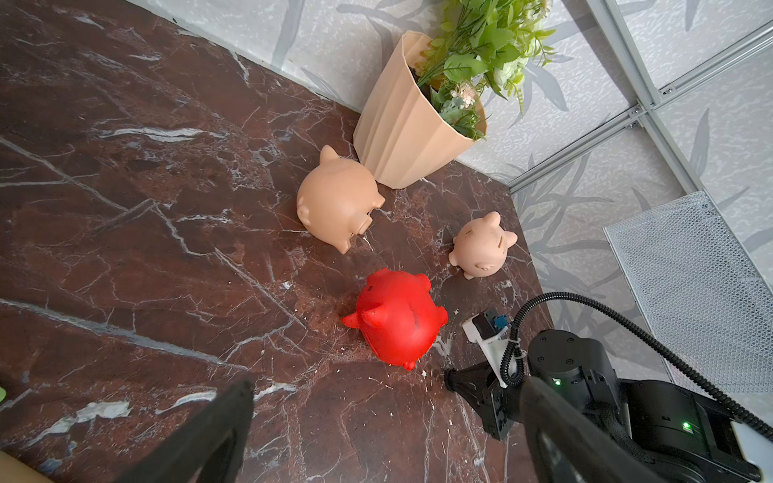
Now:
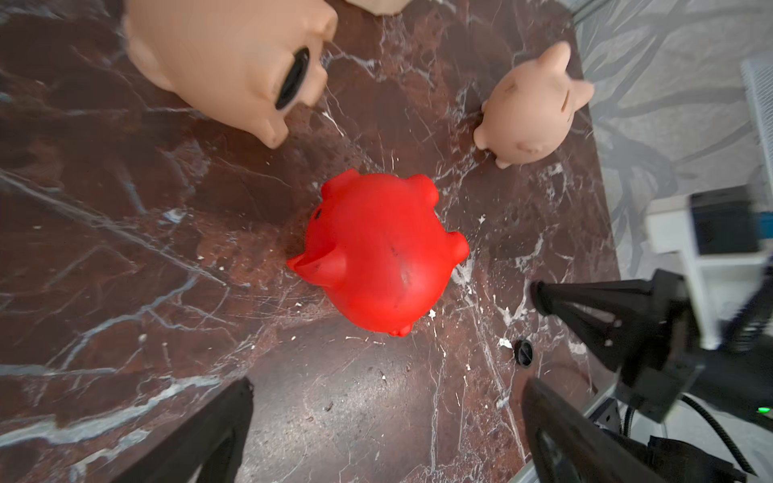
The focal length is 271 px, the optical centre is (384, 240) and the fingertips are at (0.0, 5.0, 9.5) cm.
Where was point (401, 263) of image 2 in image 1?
[415, 315]
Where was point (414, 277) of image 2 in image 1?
[421, 325]
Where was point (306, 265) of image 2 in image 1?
[365, 312]
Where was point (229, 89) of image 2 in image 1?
[337, 227]
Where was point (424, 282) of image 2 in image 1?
[425, 329]
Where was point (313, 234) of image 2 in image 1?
[366, 298]
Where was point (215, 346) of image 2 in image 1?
[296, 366]
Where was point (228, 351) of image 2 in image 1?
[302, 371]
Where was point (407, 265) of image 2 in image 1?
[418, 317]
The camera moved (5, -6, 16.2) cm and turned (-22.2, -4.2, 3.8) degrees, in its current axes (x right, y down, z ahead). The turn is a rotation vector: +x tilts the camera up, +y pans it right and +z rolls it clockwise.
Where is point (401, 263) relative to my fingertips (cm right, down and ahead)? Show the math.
Match in image 1: (415, 315)
Lens distortion: small, but non-square pixels can throw off triangulation
Estimated depth ≈ 16.7 cm
Right of the camera = (x − centre x) × depth / focal length = (401 − 384) × 16.7 / 271 = 1.0 cm
Down from the camera = (y − centre y) × depth / focal length = (263 − 240) × 16.7 / 271 = 1.4 cm
From the fingertips = (right, down, depth) − fingertips = (1.0, 1.4, 16.7) − (0.0, 5.0, 9.5) = (1.0, -3.6, 7.2) cm
Would the fingertips close on that exact spot? no
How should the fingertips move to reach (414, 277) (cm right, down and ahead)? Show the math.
Match in image 1: (421, 325)
Lens distortion: small, but non-square pixels can throw off triangulation
Estimated depth ≈ 17.1 cm
Right of the camera = (x − centre x) × depth / focal length = (414 − 384) × 17.1 / 271 = 1.9 cm
Down from the camera = (y − centre y) × depth / focal length = (277 − 240) × 17.1 / 271 = 2.3 cm
From the fingertips = (right, down, depth) − fingertips = (1.9, 2.3, 17.1) − (0.0, 5.0, 9.5) = (1.9, -2.7, 7.6) cm
Would the fingertips close on that exact spot? no
